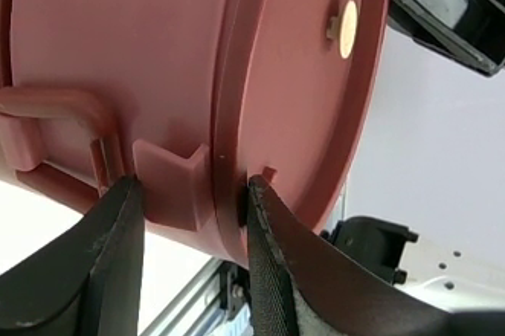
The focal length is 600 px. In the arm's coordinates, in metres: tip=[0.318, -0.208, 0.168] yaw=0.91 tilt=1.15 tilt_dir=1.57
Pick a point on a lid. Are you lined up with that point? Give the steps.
Lid: pixel (307, 12)
Spot straight below the gripper: (10, 149)
Gap right in the image ≈ 0.060 m
Gap up in the image ≈ 0.038 m
Image right, in the arm's axes = (cos(yaw), sin(yaw)) = (cos(0.91), sin(0.91)) = (0.614, 0.790)
Image up, in the arm's axes = (-sin(yaw), cos(yaw)) = (-0.790, 0.614)
Move = gap right × image right + gap up × image up = 0.060 × (0.614, 0.790) + 0.038 × (-0.790, 0.614) = (0.007, 0.071) m
Target = tip + move = (0.318, -0.208) + (0.007, 0.071) = (0.325, -0.137) m
Distance to move = √(0.007² + 0.071²) = 0.071 m
Lined up (within 0.02 m)? 0.071 ≥ 0.02, so no
